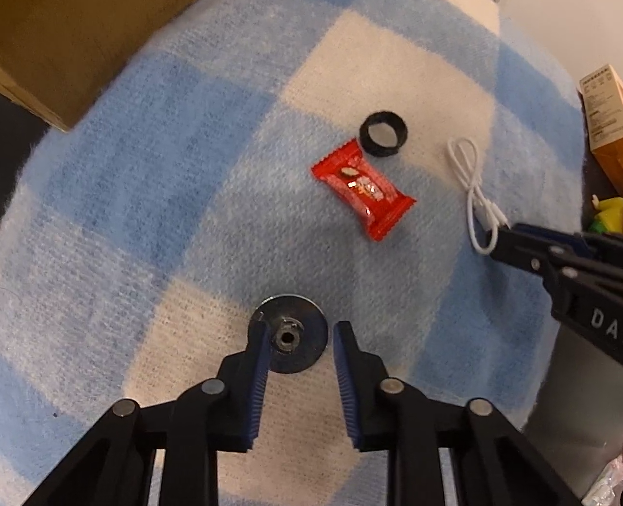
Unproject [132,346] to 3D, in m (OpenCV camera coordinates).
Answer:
(-0.086, 0.045, 0.120)

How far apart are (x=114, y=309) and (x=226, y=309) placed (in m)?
0.057

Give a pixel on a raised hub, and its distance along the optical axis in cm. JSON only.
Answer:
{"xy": [287, 339], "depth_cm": 13.1}

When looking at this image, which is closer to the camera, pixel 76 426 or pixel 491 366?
pixel 76 426

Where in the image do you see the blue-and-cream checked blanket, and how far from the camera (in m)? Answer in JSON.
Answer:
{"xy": [139, 185], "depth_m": 0.126}

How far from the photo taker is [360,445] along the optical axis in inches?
2.47

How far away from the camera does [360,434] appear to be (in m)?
0.063

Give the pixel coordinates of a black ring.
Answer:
(383, 134)

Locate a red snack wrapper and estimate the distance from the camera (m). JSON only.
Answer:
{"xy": [363, 188], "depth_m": 0.132}

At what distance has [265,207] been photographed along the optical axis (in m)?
0.137

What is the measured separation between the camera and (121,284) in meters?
0.121

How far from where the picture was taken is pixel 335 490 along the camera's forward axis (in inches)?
5.12

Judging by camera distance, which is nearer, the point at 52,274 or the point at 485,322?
the point at 52,274

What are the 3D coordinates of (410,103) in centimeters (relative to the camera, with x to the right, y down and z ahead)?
(6.1, -9.1, 15.8)

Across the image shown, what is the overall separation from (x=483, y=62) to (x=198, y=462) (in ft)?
0.957

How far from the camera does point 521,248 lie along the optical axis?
0.418ft

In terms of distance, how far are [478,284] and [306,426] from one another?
124mm

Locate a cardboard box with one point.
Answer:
(67, 25)

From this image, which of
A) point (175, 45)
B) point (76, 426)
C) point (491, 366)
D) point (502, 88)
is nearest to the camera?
point (76, 426)

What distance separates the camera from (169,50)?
0.433 feet

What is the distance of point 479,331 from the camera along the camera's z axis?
0.502 feet
